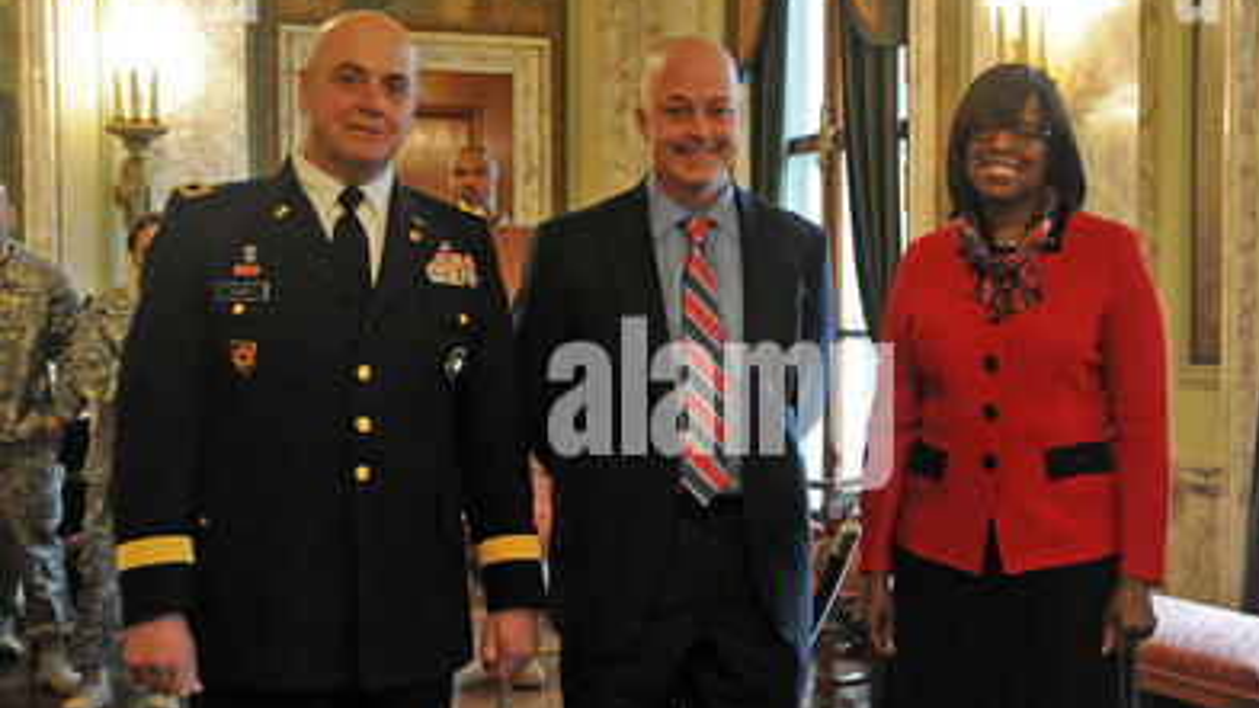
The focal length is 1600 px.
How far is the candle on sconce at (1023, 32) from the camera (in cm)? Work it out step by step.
Edges: (1023, 1), (1024, 63)
Real size ≈ 22.1 cm
Size in pixels = √((1024 - 1023)² + (63 - 1)²) = 62 px
Distance = focal length · real size / size in pixels = 1600 · 22.1 / 62 = 570.3 cm
